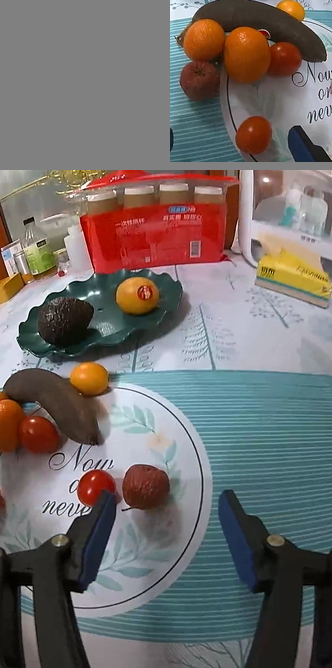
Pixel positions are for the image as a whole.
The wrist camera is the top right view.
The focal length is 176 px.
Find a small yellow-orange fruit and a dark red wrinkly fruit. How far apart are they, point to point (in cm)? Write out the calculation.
Small yellow-orange fruit: pixel (291, 9), depth ≈ 17.4 cm
Dark red wrinkly fruit: pixel (199, 80), depth ≈ 13.1 cm
Difference in the image plane ≈ 12.1 cm
Depth difference = 17.4 - 13.1 = 4.3 cm
Total distance = √(difference in the image plane² + depth difference²) = √(12.1² + 4.3²) = 12.8 cm
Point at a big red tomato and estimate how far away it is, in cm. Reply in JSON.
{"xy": [284, 58], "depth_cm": 14.7}
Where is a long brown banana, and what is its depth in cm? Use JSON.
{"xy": [258, 22], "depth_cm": 16.2}
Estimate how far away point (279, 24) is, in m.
0.158
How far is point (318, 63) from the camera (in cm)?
17.9
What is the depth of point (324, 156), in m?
0.075
